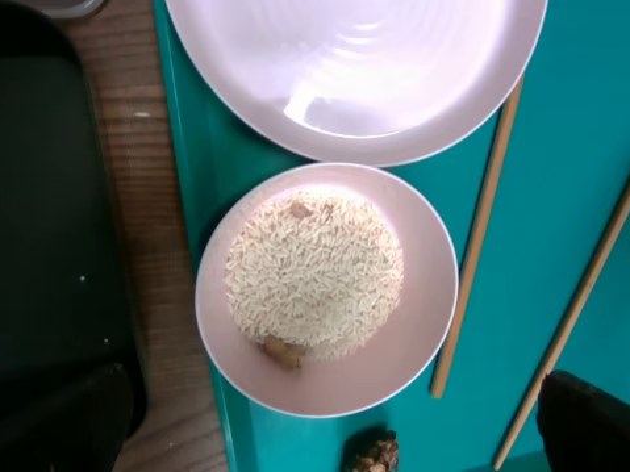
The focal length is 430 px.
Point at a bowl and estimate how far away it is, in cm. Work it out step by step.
Location: (337, 387)
Edges: (198, 267), (452, 312)
Apparent size = √((452 − 198)² + (312 − 267)²) = 258 px
Real size ≈ 11.9 cm
Depth = focal length × real size ÷ apparent size = 430 × 11.9 ÷ 258 = 19.8 cm
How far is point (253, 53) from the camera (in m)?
0.203
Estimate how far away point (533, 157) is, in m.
0.252
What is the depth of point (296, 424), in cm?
25.0
